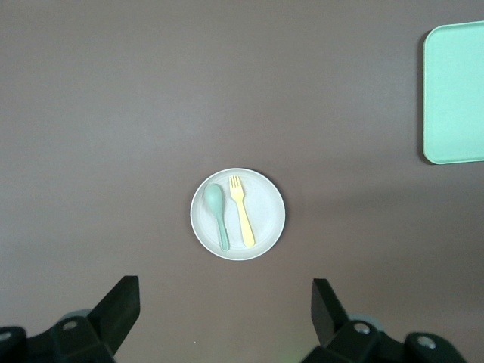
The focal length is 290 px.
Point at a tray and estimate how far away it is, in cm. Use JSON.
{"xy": [455, 91], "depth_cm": 57.6}
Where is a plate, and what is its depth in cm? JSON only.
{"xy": [268, 218], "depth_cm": 63.5}
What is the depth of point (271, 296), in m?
0.664
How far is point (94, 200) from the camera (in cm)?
64.8
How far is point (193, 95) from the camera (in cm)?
60.4
